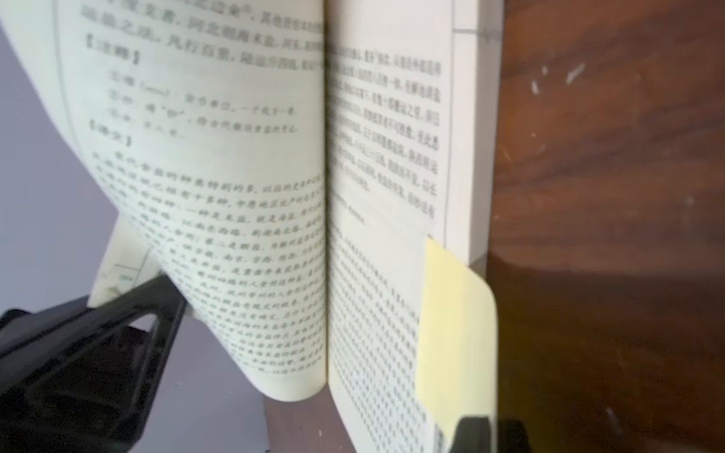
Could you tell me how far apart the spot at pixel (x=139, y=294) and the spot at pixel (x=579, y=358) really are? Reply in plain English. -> Looks like 22.3cm.
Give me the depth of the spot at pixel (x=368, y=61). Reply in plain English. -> The spot at pixel (x=368, y=61) sits about 14.1cm away.
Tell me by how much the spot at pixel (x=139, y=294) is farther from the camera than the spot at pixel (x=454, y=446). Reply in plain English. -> About 17.3cm.
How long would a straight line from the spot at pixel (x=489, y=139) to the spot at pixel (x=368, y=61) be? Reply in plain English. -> About 6.1cm, straight-line.
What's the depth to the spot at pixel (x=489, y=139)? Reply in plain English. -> 9.6cm from the camera.
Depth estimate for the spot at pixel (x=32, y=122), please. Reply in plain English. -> Close to 60.0cm.
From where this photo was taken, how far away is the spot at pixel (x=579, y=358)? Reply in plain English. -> Somewhere near 8.3cm.
